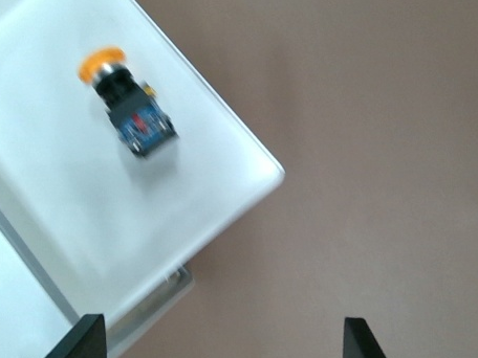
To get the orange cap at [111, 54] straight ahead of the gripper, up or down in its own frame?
up
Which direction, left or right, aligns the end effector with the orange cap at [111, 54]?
left
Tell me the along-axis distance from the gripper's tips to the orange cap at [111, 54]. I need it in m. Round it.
0.16
